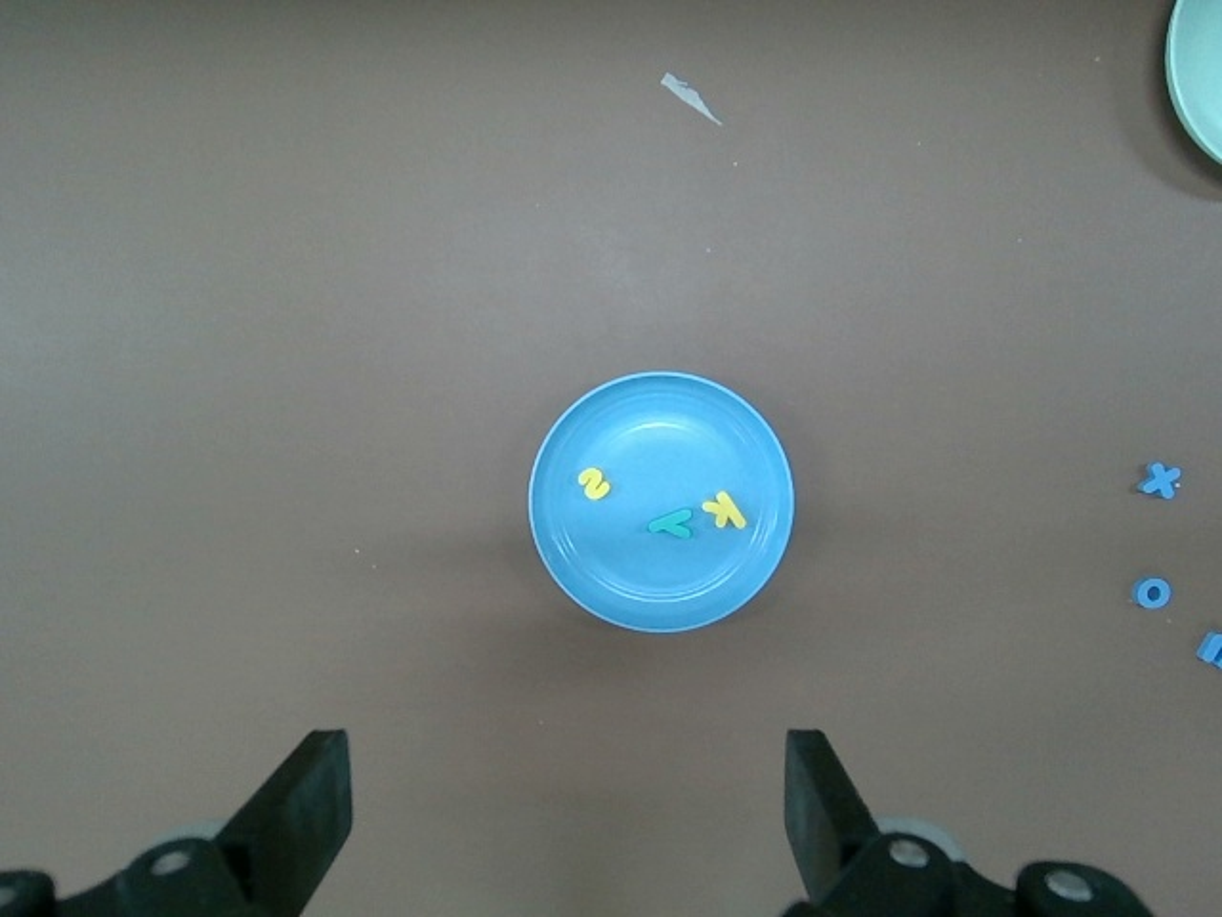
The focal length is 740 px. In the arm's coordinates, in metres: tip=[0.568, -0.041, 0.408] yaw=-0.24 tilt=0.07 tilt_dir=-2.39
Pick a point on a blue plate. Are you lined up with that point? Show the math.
Blue plate: pixel (659, 478)
Going straight down, the gripper lands at: (624, 469)
Error right in the image: about 0.026 m
Error up in the image: about -0.007 m
Image right, in the arm's axes = (cos(yaw), sin(yaw)) = (cos(-0.24), sin(-0.24)) = (0.971, -0.238)
Image up, in the arm's axes = (-sin(yaw), cos(yaw)) = (0.238, 0.971)
Move = error right * image right + error up * image up = 0.026 * (0.971, -0.238) + (-0.007) * (0.238, 0.971) = (0.024, -0.013) m
Target = tip + move = (0.568, -0.041) + (0.024, -0.013) = (0.592, -0.054) m
Length of the move = sqrt(0.024^2 + (-0.013)^2) = 0.027 m
Lined up (within 0.02 m)? 0.027 >= 0.02, so no
